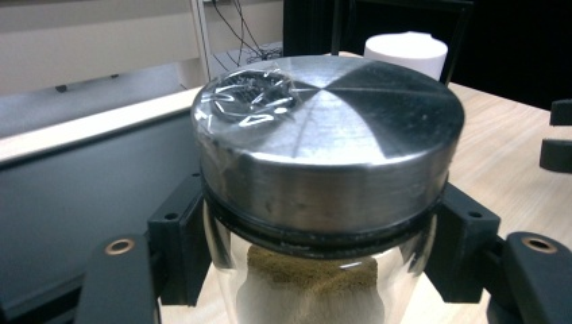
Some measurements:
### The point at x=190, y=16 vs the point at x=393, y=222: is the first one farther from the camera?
Yes.

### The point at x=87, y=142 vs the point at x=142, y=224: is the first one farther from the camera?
Yes.

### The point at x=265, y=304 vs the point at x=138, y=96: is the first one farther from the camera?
No.

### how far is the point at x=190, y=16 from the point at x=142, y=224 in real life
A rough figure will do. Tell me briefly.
Looks like 59 inches.

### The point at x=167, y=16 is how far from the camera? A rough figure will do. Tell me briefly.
Roughly 55 inches.

